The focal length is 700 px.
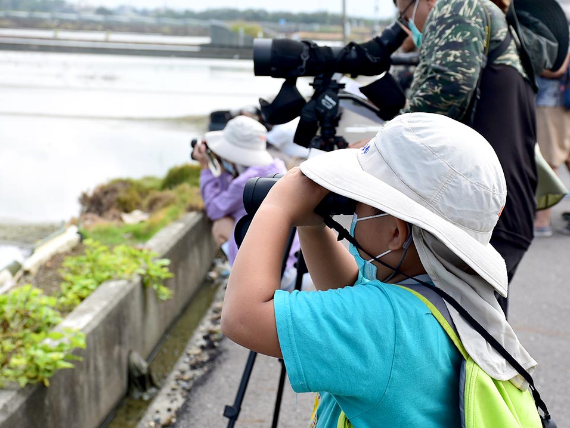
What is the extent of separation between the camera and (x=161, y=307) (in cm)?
440

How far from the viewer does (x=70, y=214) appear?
730cm

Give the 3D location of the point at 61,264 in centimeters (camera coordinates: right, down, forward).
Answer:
(-150, 34, 470)

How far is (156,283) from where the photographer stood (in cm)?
412

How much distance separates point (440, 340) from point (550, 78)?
488cm

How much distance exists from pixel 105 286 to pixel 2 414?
52.9 inches

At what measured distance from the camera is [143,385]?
3799mm

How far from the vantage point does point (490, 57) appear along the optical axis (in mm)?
2572

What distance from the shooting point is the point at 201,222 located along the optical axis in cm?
553

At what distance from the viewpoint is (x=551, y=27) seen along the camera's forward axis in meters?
2.90

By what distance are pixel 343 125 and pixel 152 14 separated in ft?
65.2

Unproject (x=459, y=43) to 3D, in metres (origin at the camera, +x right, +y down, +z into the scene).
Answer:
(0.59, -0.58, 2.38)

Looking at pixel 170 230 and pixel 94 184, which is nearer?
pixel 170 230

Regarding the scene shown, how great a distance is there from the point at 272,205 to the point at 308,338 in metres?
0.27

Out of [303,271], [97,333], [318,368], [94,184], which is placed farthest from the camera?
[94,184]

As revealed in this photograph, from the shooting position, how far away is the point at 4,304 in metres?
3.28

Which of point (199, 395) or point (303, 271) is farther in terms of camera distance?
point (199, 395)

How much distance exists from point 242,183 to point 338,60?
1.60m

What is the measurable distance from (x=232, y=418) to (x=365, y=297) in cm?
139

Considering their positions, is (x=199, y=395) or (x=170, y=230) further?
(x=170, y=230)

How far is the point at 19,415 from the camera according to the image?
257cm

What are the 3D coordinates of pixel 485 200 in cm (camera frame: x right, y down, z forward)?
(37, -3, 131)

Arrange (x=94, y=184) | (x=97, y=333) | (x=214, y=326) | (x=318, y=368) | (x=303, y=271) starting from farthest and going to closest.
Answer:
(x=94, y=184) → (x=214, y=326) → (x=97, y=333) → (x=303, y=271) → (x=318, y=368)
